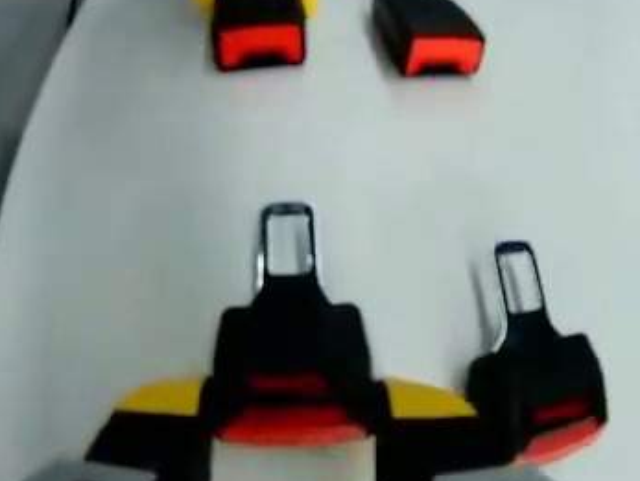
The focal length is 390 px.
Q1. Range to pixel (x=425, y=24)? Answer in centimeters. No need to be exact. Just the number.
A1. 17

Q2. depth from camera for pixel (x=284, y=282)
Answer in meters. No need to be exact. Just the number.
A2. 0.14

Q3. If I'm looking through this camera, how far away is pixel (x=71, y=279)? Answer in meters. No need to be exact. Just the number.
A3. 0.14

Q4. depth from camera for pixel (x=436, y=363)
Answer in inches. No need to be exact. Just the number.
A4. 6

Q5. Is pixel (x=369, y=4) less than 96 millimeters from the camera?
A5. no

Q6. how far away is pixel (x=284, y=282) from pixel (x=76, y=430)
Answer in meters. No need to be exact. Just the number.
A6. 0.10

